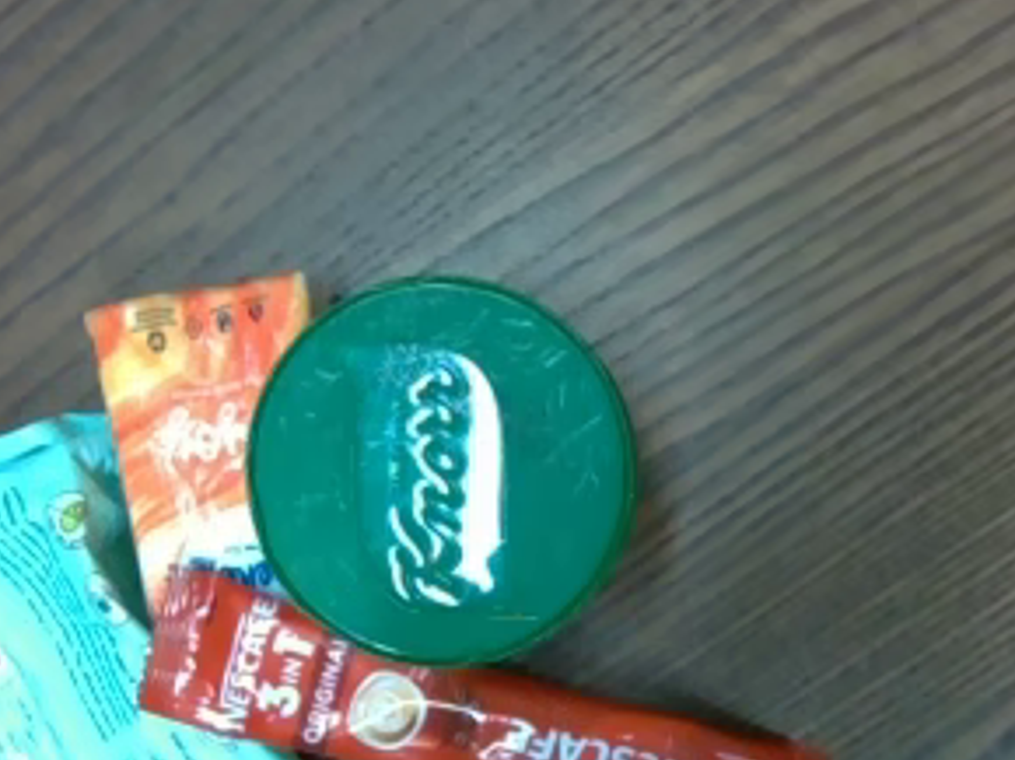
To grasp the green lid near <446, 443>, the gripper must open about 6.6cm.
